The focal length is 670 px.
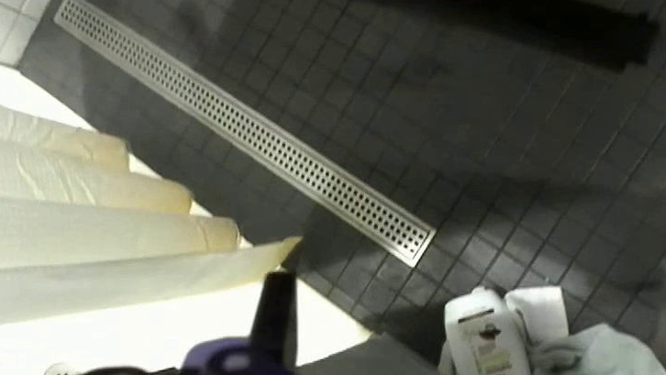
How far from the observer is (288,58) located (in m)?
1.257

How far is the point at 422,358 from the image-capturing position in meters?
1.093

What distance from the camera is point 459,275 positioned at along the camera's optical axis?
3.666 ft

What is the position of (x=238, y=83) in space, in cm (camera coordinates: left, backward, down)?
(17.6, -128.6, -19.3)

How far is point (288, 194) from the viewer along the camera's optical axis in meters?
1.229

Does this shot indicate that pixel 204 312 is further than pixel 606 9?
No

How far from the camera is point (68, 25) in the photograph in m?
1.443

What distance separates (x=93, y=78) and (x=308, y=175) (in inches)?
20.45

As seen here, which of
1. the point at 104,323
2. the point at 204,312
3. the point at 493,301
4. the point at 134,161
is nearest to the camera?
the point at 104,323

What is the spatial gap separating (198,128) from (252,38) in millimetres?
198

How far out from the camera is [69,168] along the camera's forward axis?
96.3cm

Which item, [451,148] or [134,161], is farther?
[134,161]

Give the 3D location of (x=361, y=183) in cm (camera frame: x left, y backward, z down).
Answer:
(-5.1, -118.5, -0.6)

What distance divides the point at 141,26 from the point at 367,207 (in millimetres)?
598

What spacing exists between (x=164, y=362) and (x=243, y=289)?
0.323 meters

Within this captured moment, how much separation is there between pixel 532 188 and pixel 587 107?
15.4cm

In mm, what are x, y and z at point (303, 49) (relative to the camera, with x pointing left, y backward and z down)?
(54, -1249, -252)

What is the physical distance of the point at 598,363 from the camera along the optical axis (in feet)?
3.311

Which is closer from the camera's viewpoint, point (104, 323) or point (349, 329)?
point (104, 323)

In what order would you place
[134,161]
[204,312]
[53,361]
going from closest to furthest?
[53,361], [204,312], [134,161]

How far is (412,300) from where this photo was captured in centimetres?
114.0

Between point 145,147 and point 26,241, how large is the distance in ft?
2.151

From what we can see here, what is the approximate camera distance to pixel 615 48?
3.524 feet
